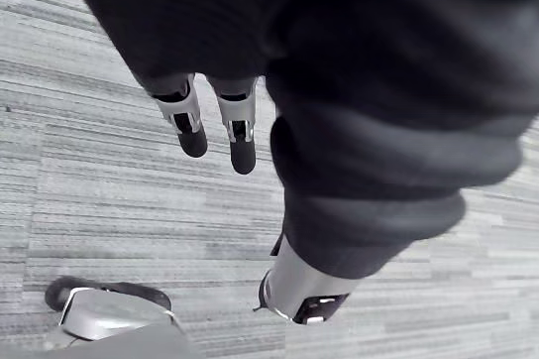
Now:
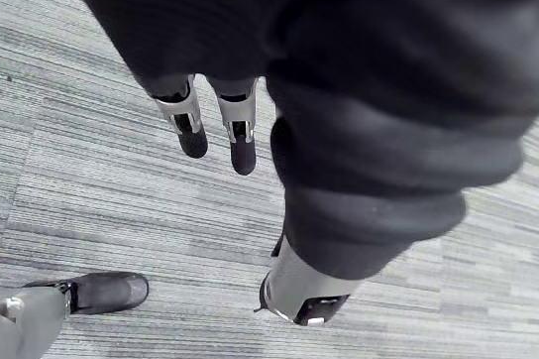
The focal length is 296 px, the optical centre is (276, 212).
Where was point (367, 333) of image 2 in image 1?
[373, 308]
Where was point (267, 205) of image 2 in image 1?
[269, 203]
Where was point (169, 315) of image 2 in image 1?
[196, 318]
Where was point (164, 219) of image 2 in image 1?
[179, 228]
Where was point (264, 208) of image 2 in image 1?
[267, 206]
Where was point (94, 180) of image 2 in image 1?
[107, 200]
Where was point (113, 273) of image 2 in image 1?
[139, 287]
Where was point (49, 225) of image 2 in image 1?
[70, 248]
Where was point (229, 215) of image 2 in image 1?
[236, 217]
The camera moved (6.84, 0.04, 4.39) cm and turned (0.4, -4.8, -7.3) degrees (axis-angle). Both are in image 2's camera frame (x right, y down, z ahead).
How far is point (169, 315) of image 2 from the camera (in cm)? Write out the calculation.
Match in image 1: (196, 318)
Lens distortion: small
Without the rotation = (196, 318) rotated by (-0.4, 4.8, 7.3) degrees = (209, 309)
Parallax in x = 209 − 169 = 40 px
Pixels from centre = 209 − 276 = -67 px
Depth = (focal length × move right − pixels from centre × move ahead) ÷ parallax = (296 × 6.84 − (-67) × 4.39) ÷ 40 = (2024.64 − (-294.13)) ÷ 40 = 2318.77 ÷ 40 = 58.0 cm
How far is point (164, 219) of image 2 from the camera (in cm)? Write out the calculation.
Match in image 1: (179, 228)
Lens distortion: small
Without the rotation = (179, 228) rotated by (-0.4, 4.8, 7.3) degrees = (204, 219)
Parallax in x = 204 − 164 = 40 px
Pixels from centre = 204 − 276 = -72 px
Depth = (focal length × move right − pixels from centre × move ahead) ÷ parallax = (296 × 6.84 − (-72) × 4.39) ÷ 40 = (2024.64 − (-316.08)) ÷ 40 = 2340.72 ÷ 40 = 58.5 cm
